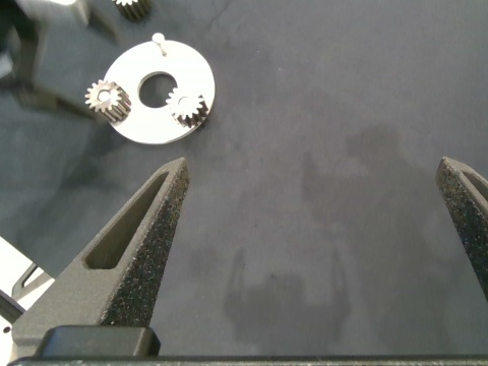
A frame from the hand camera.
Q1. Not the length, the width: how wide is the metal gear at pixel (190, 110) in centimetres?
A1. 4.7

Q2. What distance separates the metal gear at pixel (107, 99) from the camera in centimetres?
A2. 37.3

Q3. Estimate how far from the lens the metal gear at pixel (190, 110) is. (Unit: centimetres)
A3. 38.2

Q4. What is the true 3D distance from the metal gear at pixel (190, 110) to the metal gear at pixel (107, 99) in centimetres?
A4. 9.4

